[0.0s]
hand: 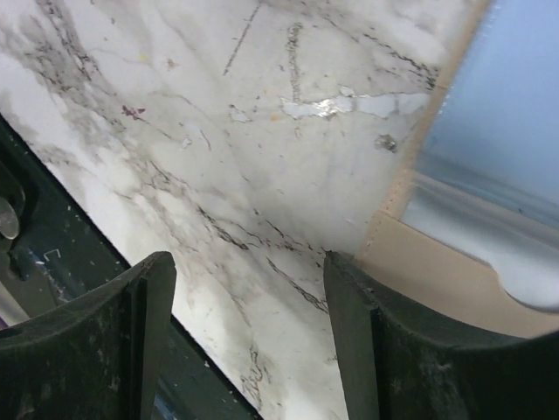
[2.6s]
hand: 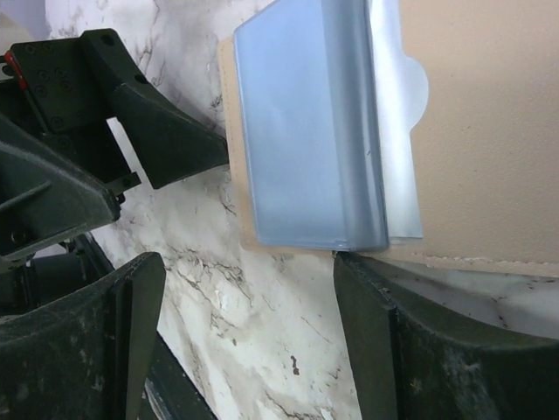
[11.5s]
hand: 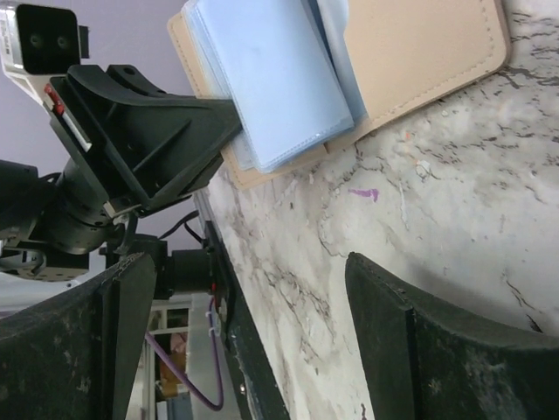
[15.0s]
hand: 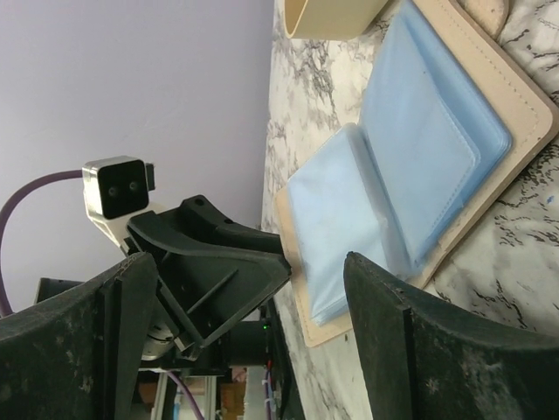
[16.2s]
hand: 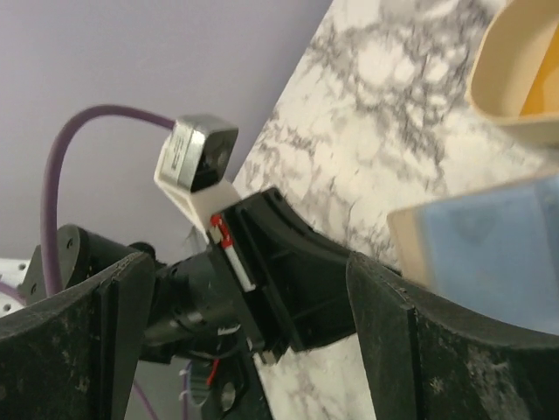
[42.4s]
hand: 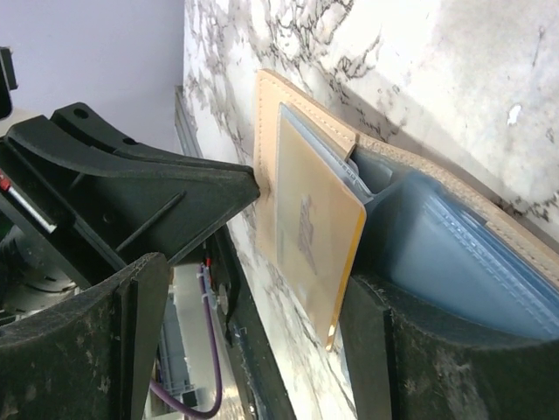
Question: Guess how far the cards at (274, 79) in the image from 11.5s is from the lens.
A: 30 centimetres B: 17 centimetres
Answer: B

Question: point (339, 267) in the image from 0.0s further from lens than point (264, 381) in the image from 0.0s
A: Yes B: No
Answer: B

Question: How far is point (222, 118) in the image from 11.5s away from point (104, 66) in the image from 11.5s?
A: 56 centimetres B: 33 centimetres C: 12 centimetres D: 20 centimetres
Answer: A

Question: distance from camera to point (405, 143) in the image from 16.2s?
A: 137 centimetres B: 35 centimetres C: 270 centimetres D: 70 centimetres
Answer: B

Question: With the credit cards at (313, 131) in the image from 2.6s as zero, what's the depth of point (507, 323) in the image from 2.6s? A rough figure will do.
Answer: -3 centimetres

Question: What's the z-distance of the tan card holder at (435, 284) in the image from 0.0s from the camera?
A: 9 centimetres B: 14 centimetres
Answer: B

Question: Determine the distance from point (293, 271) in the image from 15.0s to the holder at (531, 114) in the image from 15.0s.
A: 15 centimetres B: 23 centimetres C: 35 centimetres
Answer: A

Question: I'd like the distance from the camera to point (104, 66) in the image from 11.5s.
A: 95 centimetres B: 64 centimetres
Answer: B

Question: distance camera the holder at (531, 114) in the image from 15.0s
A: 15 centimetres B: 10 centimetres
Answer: B

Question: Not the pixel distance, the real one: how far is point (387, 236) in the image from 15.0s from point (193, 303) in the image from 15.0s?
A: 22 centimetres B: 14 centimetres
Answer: B

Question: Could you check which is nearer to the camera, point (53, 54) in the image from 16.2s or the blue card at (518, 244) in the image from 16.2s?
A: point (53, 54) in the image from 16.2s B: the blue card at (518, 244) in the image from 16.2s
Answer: B

